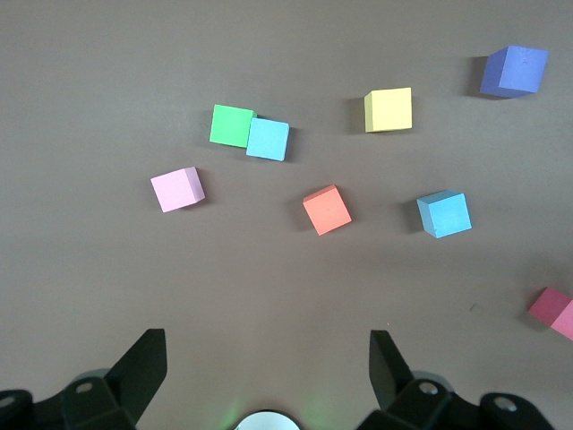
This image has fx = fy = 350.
Gripper needs to go left or right to reach the orange block?
A. left
B. right
Answer:
B
What vertical offset, in the gripper frame, lies between the orange block and the gripper's approach axis?
A. 1.8 inches up
B. 1.8 inches down
Answer:
A
Along the line the hand is pointing, how far ahead of the fingertips does the orange block lie?
A. 7.5 inches
B. 16.3 inches
Answer:
B
